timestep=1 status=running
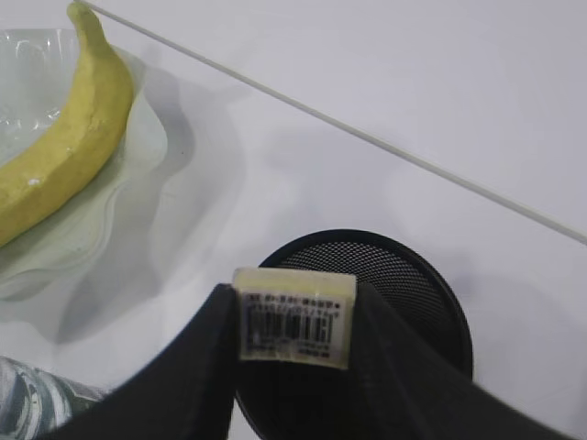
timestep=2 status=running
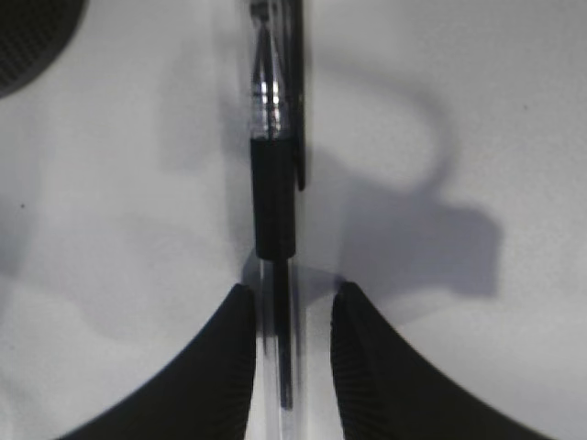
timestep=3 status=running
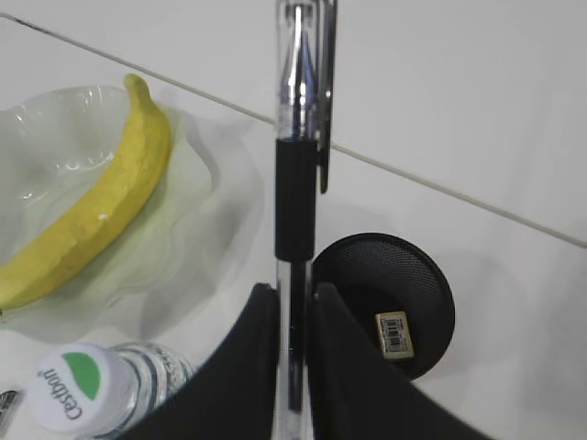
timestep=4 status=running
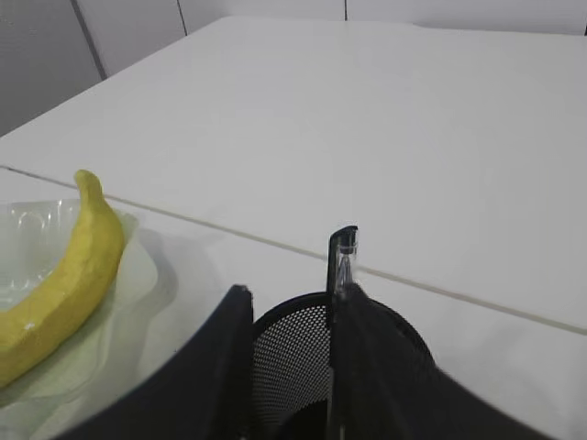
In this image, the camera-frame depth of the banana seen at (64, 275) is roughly 33 cm.
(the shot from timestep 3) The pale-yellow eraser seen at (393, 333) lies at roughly 32 cm from the camera.
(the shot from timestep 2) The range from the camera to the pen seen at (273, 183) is 10 cm.
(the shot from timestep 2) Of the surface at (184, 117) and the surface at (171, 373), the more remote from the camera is the surface at (184, 117).
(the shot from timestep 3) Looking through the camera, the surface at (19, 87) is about 48 cm away.
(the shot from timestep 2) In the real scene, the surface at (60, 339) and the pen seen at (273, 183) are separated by 8 cm, point to point.
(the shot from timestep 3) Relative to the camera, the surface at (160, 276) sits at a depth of 37 cm.
